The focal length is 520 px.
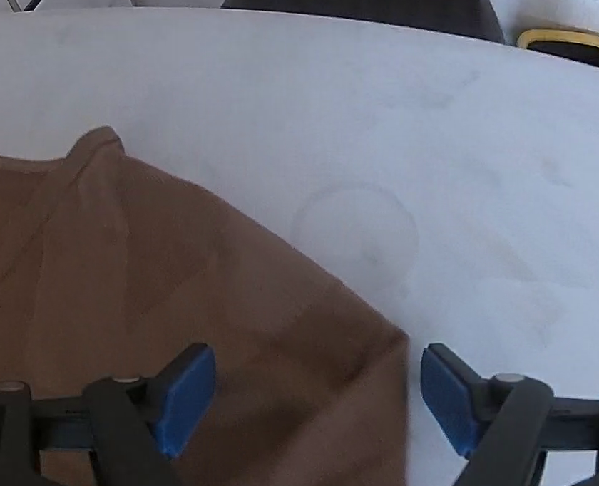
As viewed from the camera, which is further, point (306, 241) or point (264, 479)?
point (306, 241)

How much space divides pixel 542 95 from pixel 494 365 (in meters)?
0.114

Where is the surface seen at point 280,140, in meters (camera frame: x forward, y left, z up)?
(0.194, 0.007, 0.038)

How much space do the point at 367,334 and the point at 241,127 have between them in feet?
0.313

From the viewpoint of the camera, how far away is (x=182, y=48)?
22.5 cm

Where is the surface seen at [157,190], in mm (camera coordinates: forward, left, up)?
(173, 47, 17)

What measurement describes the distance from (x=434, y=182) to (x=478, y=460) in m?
0.126

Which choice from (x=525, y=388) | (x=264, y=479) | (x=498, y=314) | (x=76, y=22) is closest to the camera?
(x=525, y=388)

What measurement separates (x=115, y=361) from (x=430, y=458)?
9.3 cm

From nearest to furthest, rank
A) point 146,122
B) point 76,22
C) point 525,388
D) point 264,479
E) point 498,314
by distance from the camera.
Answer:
point 525,388 → point 264,479 → point 498,314 → point 146,122 → point 76,22

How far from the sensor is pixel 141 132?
0.663 feet

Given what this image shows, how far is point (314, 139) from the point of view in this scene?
19.2cm

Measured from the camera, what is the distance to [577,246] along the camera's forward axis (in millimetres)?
162

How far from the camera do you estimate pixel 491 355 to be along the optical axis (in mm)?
148

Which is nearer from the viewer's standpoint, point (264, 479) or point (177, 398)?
point (177, 398)

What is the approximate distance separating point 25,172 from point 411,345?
0.164 m

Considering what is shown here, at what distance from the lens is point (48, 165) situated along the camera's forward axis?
198 millimetres

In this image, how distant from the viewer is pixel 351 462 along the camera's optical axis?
0.121 metres

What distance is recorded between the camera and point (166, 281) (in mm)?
163

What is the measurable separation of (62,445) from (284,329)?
0.255 feet

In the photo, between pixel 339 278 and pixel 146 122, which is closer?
pixel 339 278

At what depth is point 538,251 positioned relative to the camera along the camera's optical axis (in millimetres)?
162

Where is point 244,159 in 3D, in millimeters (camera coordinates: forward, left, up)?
(190, 20, 30)
